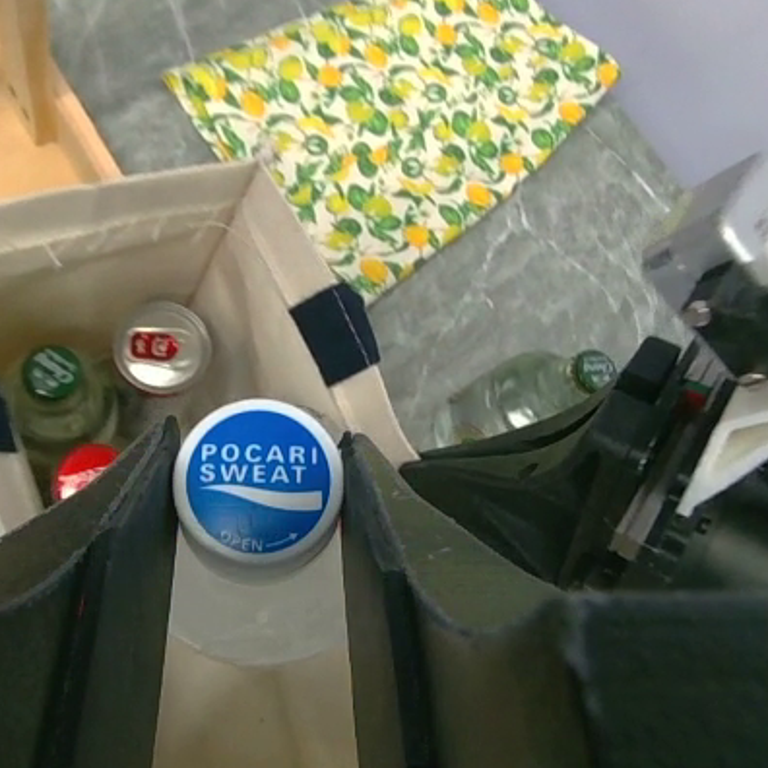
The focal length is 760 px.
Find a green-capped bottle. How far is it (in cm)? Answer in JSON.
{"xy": [538, 384], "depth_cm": 45.3}
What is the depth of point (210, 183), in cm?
30.9
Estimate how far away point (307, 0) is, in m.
0.677
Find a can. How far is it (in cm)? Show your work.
Location: (163, 350)
Edge pixels: (134, 386), (193, 312)
Span in pixels = sqrt((193 - 134)^2 + (386 - 312)^2) = 95 px
Physical span: about 5.1 cm
Depth = focal length * physical span / span in pixels = 760 * 5.1 / 95 = 40.8 cm
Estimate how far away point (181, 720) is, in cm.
46.9
